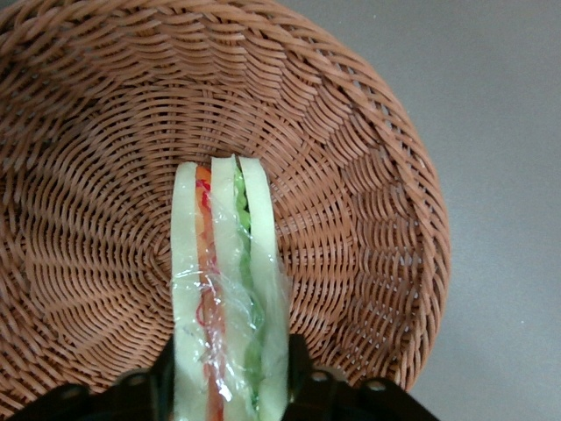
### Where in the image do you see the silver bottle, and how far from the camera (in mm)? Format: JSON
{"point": null, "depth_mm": null}

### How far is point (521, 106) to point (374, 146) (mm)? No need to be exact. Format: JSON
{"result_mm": 120}

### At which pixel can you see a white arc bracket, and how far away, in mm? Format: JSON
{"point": null, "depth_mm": null}

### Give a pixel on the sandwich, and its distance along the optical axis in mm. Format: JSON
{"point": [228, 299], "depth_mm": 146}

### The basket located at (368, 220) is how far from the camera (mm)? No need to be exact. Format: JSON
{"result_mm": 206}

